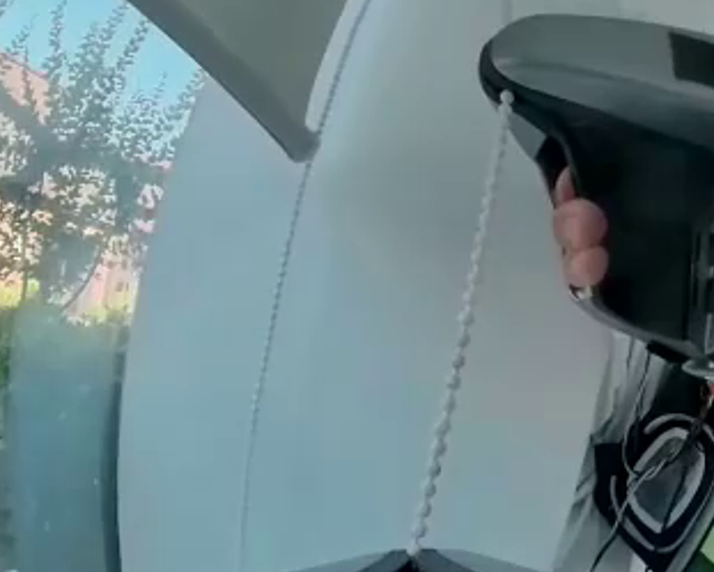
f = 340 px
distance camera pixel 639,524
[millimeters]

around 358 millimeters

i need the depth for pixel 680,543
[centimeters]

around 28.6 centimeters

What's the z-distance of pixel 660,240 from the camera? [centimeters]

around 11.4 centimeters

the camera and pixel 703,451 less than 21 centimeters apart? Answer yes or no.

no

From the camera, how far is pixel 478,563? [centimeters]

around 7.0 centimeters

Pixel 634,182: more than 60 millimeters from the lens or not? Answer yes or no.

yes

